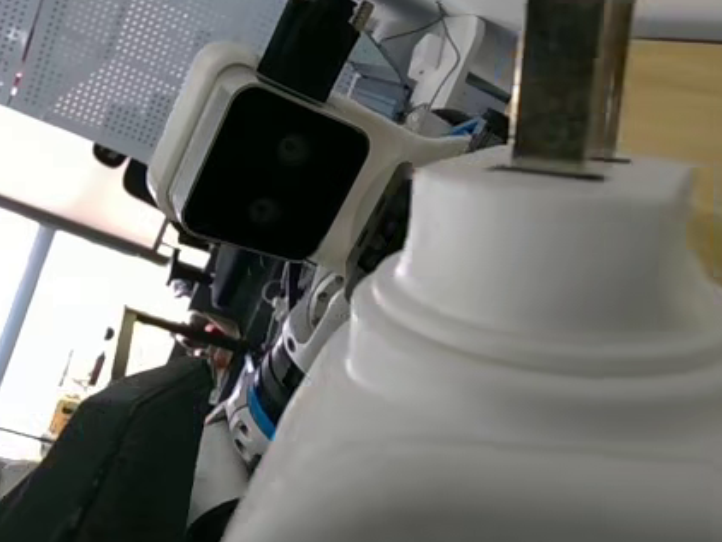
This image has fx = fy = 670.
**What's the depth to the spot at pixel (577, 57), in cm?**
6.1 centimetres or so.

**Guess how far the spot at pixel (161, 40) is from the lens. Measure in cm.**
Close to 123.8 centimetres.

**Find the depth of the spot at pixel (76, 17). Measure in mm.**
Roughly 1212 millimetres.

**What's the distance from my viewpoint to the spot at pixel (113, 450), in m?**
0.070 metres.

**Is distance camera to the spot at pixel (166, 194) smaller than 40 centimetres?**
Yes.

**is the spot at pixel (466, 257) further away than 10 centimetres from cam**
No.

